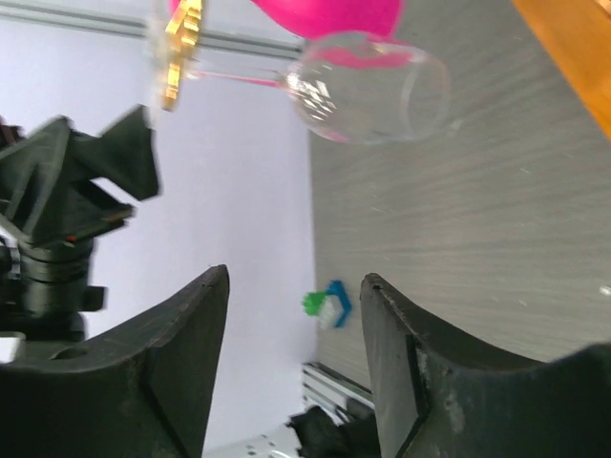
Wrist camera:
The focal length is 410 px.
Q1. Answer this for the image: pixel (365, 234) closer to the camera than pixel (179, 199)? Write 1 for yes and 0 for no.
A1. 1

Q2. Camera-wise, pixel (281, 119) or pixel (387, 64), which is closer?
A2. Pixel (387, 64).

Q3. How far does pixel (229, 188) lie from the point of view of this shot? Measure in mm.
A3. Roughly 897 mm from the viewpoint.

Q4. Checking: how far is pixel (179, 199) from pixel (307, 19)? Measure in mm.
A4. About 609 mm, straight-line.

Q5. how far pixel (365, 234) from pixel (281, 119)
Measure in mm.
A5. About 410 mm.

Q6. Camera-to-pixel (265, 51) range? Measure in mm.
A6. Approximately 946 mm.

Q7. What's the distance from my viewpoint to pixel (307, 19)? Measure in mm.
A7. 311 mm or so.

